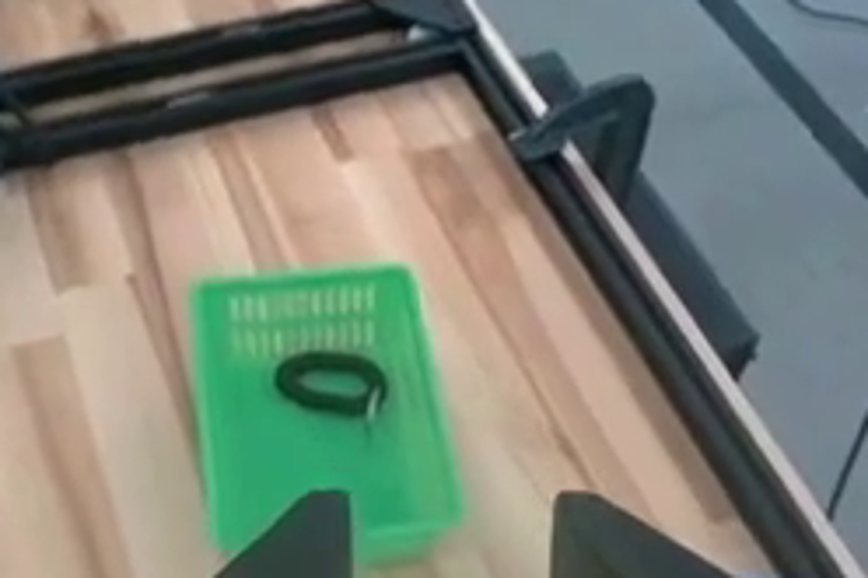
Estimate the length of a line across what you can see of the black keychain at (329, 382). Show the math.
Physical span ≈ 5.9 cm
Endpoints: (274, 375), (385, 390)
Span in the image = sqrt((385 - 274)^2 + (390 - 375)^2) = 112 px
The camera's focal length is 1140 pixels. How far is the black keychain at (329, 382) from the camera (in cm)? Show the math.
Distance = focal length * physical span / span in the image = 1140 * 5.9 / 112 = 60.1 cm
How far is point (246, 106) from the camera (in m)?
0.73
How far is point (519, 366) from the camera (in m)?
0.62
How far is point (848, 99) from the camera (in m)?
2.07
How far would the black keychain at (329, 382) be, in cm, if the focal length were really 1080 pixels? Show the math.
Distance = focal length * physical span / span in the image = 1080 * 5.9 / 112 = 56.9 cm
